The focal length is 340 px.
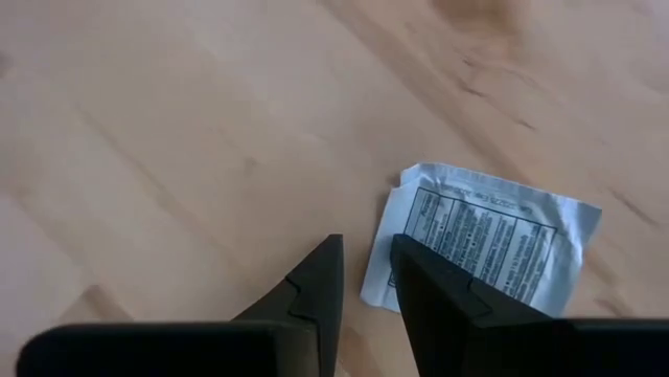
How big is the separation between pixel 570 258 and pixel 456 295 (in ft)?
0.19

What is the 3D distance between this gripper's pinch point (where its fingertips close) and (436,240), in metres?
0.02

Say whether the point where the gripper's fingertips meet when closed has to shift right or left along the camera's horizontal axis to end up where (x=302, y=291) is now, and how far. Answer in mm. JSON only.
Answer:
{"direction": "left", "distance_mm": 18}

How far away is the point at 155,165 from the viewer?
0.10 m

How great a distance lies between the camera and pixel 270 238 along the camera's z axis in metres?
0.10

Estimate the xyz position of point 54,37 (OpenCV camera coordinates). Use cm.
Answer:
(-8.3, -4.4, 9.8)

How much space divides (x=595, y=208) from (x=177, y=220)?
0.12 meters

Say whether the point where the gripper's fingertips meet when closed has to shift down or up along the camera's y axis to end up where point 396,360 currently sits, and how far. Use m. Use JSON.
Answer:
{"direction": "down", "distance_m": 0.036}

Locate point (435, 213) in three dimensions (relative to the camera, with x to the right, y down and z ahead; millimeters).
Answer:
(29, 7, 102)

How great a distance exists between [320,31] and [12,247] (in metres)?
0.12

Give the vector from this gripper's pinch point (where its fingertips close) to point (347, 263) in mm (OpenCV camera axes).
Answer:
(-8, 4, -5)

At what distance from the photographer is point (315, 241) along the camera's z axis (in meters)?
0.10

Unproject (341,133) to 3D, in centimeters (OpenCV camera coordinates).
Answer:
(0.0, -1.6, 9.9)

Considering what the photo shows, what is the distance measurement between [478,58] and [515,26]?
1.3cm

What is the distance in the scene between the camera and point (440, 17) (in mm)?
93

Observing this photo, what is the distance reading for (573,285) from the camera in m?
0.10

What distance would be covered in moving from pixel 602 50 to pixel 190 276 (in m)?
0.14

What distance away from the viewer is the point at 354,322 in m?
0.11

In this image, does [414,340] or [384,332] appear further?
[384,332]

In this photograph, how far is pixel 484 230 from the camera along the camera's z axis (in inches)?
3.98

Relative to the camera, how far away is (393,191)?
10.1 cm

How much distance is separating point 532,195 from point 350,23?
0.07 m

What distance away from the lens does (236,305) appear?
0.10 meters
